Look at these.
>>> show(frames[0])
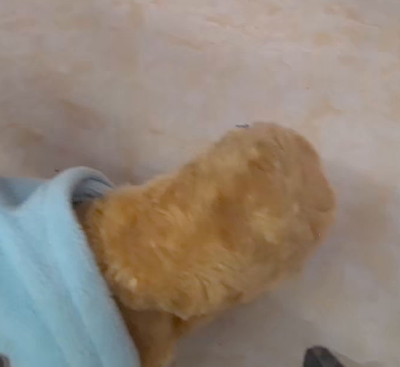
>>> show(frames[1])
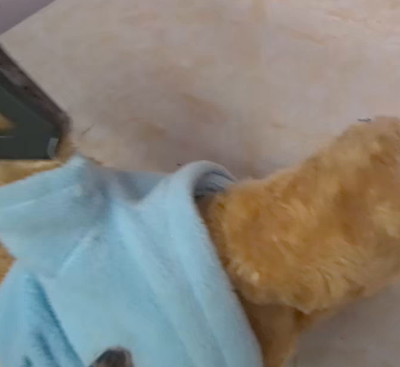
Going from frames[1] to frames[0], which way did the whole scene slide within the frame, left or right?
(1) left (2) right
(1) left
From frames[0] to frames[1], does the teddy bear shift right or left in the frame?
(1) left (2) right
(2) right
